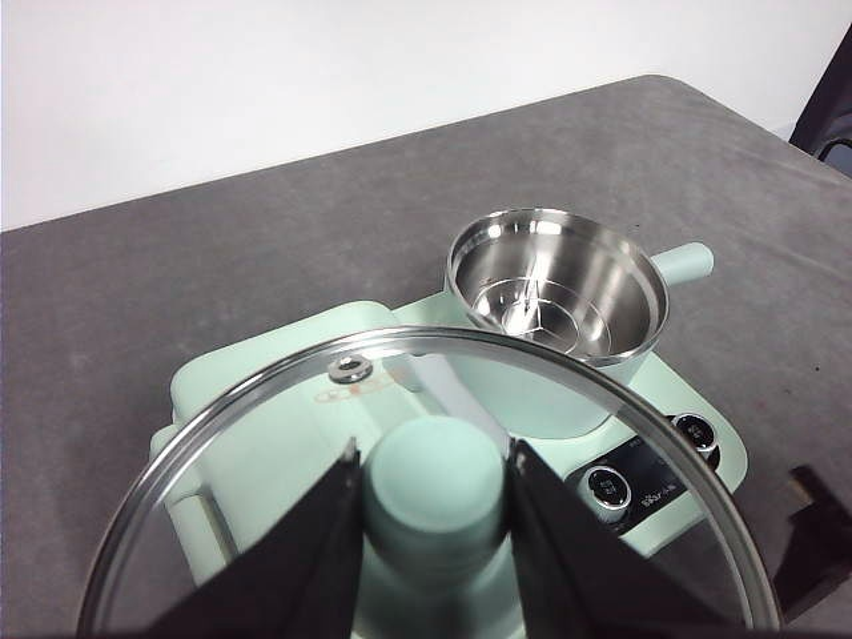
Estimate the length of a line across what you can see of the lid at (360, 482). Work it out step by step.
Real size ≈ 14.9 cm
Opposite edges: (136, 482), (720, 482)
Size in the image = 720 - 136 = 584 px
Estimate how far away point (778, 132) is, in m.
1.442
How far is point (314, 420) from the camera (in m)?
0.388
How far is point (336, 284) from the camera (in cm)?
60.0
